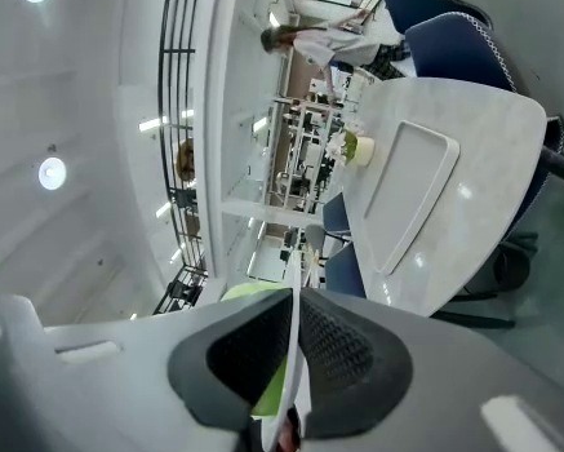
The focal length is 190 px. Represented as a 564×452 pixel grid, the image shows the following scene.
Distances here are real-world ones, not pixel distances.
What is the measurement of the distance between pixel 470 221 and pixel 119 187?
5.67m

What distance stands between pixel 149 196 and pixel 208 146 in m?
2.40

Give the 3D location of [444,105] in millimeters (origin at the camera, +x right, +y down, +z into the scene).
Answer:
(375, -266, 303)

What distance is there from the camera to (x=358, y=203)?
35.07 inches

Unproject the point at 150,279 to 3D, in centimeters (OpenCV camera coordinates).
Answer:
(-396.6, 171.6, 538.2)

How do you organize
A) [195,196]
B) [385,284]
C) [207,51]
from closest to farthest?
[385,284], [207,51], [195,196]

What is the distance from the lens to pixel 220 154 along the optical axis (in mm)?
3224

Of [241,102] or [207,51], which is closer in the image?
[207,51]

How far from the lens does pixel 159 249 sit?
519.3 cm

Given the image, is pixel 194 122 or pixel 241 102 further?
pixel 241 102

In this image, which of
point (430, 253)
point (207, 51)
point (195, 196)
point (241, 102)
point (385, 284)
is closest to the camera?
point (430, 253)

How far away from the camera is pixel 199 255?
17.453 ft

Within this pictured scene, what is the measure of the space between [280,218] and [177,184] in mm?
2433

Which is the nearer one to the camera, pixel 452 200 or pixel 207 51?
pixel 452 200

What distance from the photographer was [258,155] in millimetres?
3256

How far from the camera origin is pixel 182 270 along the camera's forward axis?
5647 mm

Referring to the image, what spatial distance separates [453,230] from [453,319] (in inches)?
17.69

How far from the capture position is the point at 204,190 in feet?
11.82

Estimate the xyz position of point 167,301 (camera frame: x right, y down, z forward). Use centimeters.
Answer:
(-329.6, 224.4, 519.9)

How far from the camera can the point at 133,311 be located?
5265mm

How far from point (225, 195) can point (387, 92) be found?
3.73 m

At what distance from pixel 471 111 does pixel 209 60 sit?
337.6 centimetres

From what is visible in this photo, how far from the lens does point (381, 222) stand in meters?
0.59
